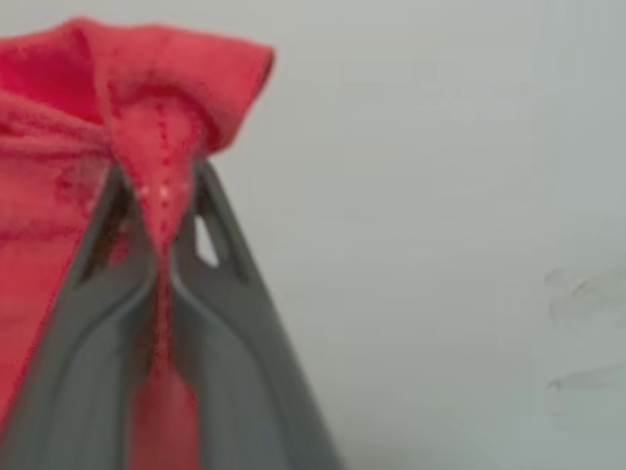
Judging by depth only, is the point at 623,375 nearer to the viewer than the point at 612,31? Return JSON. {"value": false}
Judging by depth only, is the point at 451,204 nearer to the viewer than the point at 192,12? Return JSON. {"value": false}
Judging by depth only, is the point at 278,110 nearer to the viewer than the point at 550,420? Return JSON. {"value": true}
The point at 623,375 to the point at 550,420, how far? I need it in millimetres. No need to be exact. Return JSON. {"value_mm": 66}
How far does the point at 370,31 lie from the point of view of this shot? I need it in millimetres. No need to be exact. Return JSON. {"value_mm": 412}
